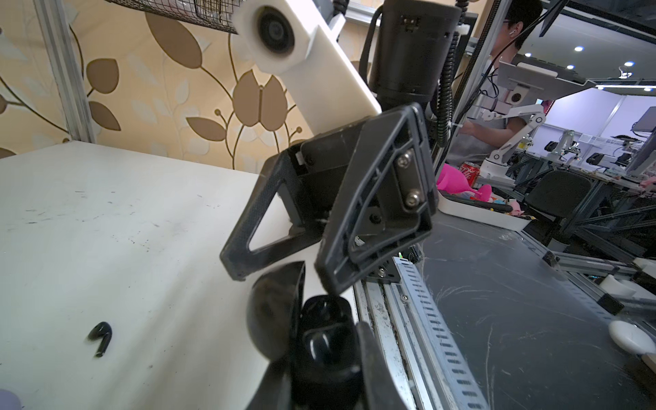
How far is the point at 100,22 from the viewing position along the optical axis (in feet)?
1.808

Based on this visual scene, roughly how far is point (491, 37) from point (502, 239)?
482 millimetres

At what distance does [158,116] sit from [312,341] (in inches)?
31.20

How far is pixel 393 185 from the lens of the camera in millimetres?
119

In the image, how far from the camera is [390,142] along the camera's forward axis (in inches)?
4.01

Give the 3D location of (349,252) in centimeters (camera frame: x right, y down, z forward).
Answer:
(0.8, 1.7, 8.5)

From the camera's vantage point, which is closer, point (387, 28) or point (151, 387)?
point (387, 28)

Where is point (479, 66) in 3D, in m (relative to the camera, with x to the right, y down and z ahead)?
(0.397, -0.339, 0.597)

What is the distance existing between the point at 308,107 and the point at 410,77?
0.086m

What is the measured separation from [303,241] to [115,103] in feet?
2.600

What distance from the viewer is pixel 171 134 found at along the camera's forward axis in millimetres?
668

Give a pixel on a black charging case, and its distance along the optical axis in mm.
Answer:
[328, 337], 75 mm

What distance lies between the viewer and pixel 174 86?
615mm

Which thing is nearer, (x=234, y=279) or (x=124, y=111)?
(x=234, y=279)

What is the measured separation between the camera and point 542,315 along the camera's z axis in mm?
390

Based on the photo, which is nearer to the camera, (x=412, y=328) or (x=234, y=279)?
(x=234, y=279)

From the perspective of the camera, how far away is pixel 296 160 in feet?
0.523

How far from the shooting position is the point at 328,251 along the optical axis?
0.078m
